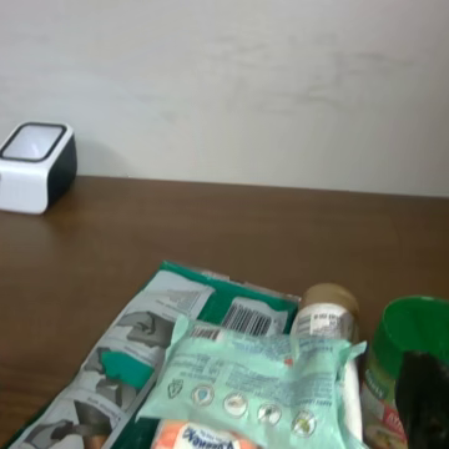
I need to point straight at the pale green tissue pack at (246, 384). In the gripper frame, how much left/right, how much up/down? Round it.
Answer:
The sideways and vertical offset from the gripper's axis to the pale green tissue pack at (246, 384) is 3 cm to the right and 11 cm down.
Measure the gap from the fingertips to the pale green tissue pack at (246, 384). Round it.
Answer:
Measured at the fingertips, my distance to the pale green tissue pack at (246, 384) is 15 cm.
